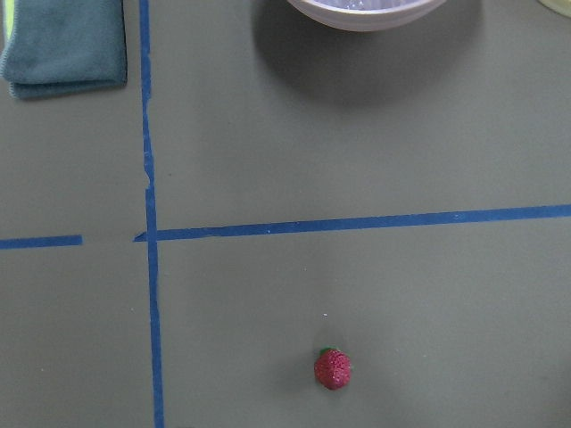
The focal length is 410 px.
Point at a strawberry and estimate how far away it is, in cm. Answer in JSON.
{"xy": [332, 367], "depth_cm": 33.6}
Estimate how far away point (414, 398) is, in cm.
35.4
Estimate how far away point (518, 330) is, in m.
0.345
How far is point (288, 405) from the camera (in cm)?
36.7
